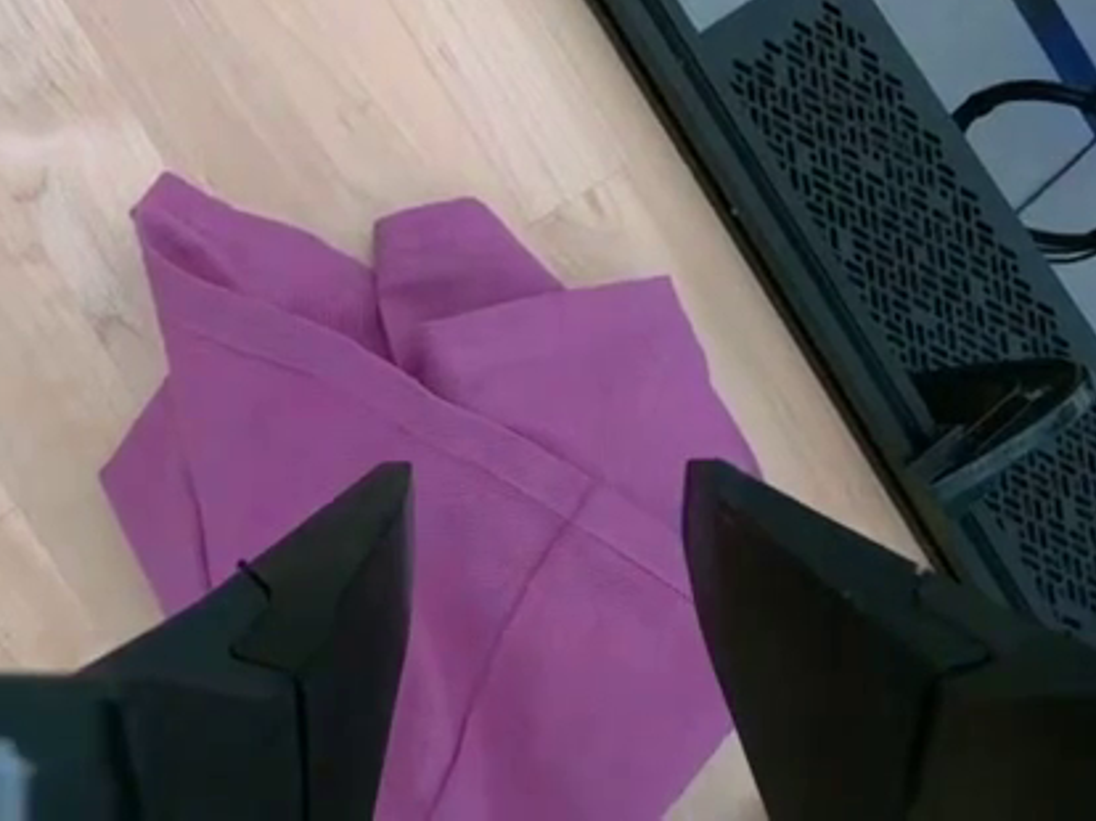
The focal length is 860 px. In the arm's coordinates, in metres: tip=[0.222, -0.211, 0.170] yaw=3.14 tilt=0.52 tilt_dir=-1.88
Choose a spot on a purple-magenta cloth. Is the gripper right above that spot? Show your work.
Purple-magenta cloth: pixel (461, 451)
Where the gripper would land: (405, 479)
Gap right in the image ≈ 0.013 m
Gap up in the image ≈ 0.009 m
Image right, in the arm's axes = (cos(yaw), sin(yaw)) = (cos(3.14), sin(3.14)) = (-1.000, 0.002)
Image up, in the arm's axes = (-sin(yaw), cos(yaw)) = (-0.002, -1.000)
Move = gap right · image right + gap up · image up = 0.013 · (-1.000, 0.002) + 0.009 · (-0.002, -1.000) = (-0.013, -0.009) m
New position = tip + move = (0.222, -0.211) + (-0.013, -0.009) = (0.209, -0.220) m
Length of the move = √((-0.013)² + (-0.009)²) = 0.016 m
Lined up (within 0.02 m)? 0.016 < 0.02, so yes
